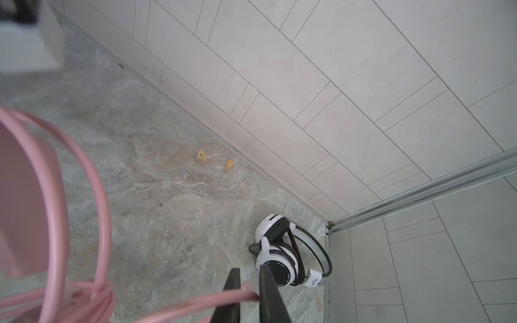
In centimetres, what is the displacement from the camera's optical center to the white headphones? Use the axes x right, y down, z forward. (6.8, 17.4, 40.9)
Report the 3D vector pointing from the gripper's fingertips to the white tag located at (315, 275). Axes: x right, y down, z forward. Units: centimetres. (15.8, 17.4, 33.4)
